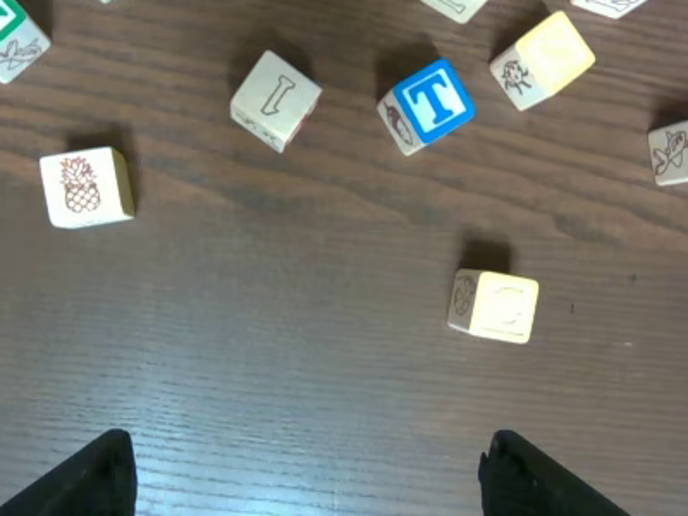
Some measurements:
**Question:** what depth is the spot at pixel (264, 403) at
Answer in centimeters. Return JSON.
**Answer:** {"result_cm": 27.4}

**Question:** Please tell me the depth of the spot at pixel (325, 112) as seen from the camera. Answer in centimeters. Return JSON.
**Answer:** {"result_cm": 27.9}

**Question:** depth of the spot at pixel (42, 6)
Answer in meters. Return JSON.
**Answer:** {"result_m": 0.255}

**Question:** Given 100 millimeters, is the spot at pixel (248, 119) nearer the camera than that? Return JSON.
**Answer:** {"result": false}

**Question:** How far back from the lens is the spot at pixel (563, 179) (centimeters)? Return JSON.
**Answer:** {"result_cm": 30.2}

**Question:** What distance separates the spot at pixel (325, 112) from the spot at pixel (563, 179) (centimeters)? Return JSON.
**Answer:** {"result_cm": 13.0}

